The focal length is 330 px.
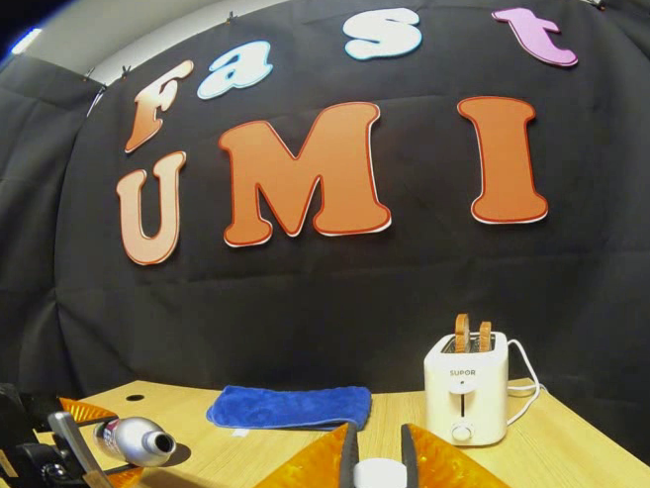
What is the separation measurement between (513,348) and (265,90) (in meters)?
0.89

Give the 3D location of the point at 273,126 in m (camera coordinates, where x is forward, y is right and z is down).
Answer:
(0.679, -0.125, -0.309)

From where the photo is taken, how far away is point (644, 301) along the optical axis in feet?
1.27

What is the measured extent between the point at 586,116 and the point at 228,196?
82.4 centimetres

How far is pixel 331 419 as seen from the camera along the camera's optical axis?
49.2 cm

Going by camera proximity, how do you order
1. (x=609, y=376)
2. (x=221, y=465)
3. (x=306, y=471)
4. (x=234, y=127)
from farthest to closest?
(x=234, y=127) → (x=609, y=376) → (x=221, y=465) → (x=306, y=471)

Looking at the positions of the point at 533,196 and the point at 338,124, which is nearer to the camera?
the point at 533,196

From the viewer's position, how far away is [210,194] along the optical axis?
0.71 metres

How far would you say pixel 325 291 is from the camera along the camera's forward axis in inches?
24.73

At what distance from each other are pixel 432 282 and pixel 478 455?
0.36 m

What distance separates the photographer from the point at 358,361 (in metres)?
0.61

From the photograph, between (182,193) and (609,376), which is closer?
(609,376)

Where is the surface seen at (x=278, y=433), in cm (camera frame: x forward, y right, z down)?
(48.2, -10.1, 38.6)

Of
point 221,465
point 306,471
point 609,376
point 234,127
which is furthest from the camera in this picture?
point 234,127

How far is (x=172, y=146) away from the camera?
767 millimetres

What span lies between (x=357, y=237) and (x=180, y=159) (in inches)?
20.53

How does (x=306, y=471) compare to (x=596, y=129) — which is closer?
(x=306, y=471)

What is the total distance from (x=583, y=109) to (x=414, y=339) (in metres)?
0.70

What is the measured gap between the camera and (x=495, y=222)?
1.748 feet

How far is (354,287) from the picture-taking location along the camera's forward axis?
613 mm

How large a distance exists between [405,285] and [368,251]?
102 mm

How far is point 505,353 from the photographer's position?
13.98 inches

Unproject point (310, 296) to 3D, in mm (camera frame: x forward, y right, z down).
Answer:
(637, -31, 120)
